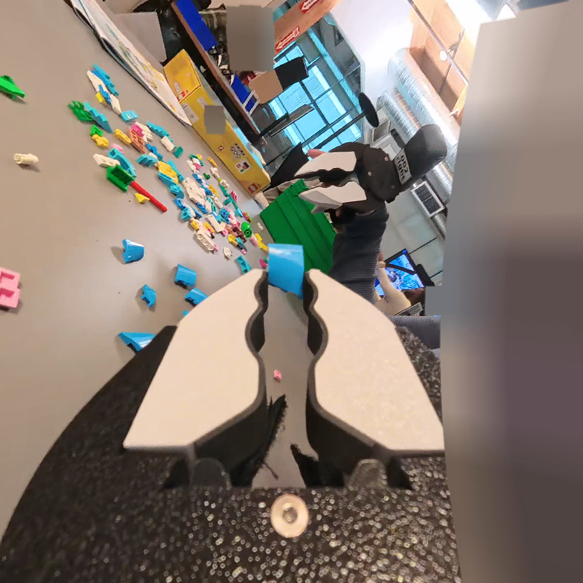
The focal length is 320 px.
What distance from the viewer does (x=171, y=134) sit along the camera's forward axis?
1.519 ft

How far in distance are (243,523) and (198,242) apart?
1.010ft

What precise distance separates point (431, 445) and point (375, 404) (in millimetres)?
13

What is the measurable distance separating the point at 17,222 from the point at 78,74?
232mm

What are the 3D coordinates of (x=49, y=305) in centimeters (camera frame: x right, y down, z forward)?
(-10.6, 0.6, 13.6)

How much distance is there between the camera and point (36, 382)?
0.114 m

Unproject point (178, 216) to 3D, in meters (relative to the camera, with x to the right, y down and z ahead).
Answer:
(-0.115, -0.076, 0.316)

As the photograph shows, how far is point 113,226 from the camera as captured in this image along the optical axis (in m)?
0.211

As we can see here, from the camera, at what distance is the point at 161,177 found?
0.324 meters

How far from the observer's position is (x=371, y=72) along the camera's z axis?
4737 mm

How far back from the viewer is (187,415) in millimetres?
68

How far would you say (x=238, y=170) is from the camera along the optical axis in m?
0.724

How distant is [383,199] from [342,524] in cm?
43.1

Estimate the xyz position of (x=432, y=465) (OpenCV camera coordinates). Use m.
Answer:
(0.027, 0.033, 0.061)

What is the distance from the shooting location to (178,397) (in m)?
0.072

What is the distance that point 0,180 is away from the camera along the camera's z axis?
149mm

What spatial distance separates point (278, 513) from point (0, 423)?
103 mm

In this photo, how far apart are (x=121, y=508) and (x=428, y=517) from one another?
5.0 centimetres
